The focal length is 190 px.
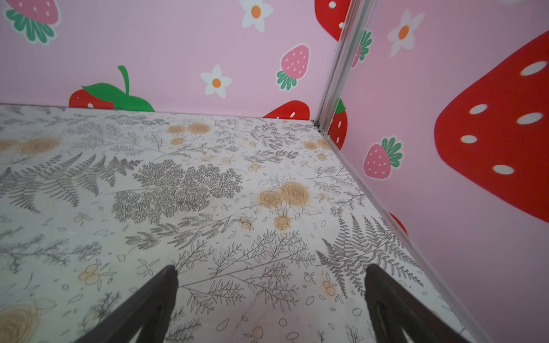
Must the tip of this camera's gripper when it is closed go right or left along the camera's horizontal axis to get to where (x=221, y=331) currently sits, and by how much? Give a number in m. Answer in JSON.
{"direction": "left", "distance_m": 0.040}

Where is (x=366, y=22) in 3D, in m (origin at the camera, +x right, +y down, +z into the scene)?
(0.191, -0.269, 0.384)

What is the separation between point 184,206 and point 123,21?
33.1cm

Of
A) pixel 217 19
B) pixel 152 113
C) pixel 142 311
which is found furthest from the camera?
pixel 152 113

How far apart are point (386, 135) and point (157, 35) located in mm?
450

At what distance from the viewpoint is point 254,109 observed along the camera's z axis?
47.6 centimetres

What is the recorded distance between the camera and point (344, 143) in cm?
45.4

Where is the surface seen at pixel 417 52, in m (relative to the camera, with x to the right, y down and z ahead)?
(0.221, -0.161, 0.290)

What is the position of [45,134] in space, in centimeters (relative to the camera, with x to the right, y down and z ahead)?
(-34.3, -4.4, 29.1)

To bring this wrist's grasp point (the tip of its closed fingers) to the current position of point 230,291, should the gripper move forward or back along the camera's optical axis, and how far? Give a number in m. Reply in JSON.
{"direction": "forward", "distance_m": 0.084}

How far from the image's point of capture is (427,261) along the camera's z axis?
0.274 meters

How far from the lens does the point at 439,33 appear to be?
10.30 inches

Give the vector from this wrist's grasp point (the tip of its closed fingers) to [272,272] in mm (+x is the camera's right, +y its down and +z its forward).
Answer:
(2, 52, 102)

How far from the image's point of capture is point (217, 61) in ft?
1.304

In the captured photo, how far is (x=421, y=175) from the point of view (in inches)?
11.25

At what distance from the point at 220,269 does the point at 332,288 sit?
0.115 metres

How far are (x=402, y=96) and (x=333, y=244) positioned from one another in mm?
253

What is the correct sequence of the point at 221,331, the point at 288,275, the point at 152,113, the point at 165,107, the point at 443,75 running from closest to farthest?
the point at 221,331 → the point at 288,275 → the point at 443,75 → the point at 152,113 → the point at 165,107

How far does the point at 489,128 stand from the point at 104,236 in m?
0.428

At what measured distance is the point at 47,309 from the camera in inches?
5.83

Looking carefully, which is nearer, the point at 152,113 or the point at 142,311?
the point at 142,311

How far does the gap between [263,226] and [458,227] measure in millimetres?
246

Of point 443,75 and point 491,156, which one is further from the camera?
point 443,75

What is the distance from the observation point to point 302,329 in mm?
165

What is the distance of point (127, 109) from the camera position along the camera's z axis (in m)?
0.414

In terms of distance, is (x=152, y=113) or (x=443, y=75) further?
(x=152, y=113)

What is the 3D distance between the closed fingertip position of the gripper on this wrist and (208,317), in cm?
10.9
